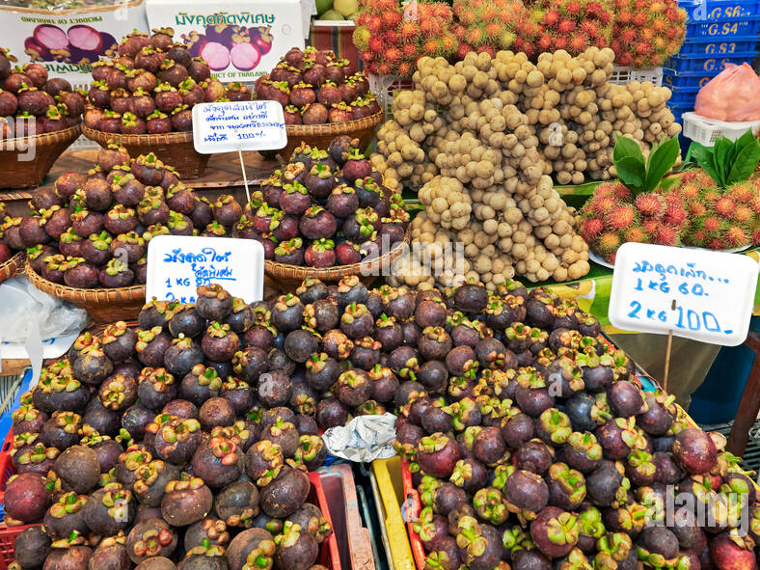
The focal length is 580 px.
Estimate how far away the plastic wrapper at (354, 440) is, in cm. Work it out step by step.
Opposite edges: (322, 438), (395, 432)
Actual size ≈ 17.6 cm
Size in the image = √((395 − 322)² + (438 − 432)²) = 73 px
Distance from the camera = focal length × actual size / size in the image = 580 × 17.6 / 73 = 139.8 cm
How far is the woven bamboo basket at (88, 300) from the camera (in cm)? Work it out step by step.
Opposite edges: (26, 276), (146, 298)
Actual size ≈ 37.3 cm
Size in the image = √((146 − 26)² + (298 − 276)²) = 122 px
Distance from the camera = focal length × actual size / size in the image = 580 × 37.3 / 122 = 177.3 cm
